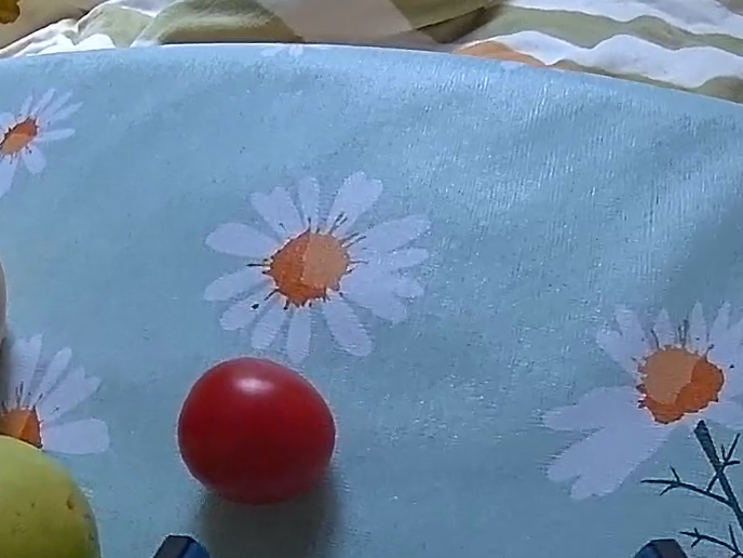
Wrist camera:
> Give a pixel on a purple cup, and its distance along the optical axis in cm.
not in the image
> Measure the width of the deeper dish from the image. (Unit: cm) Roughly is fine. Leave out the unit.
not found
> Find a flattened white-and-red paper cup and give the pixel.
can't see any flattened white-and-red paper cup
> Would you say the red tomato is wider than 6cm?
no
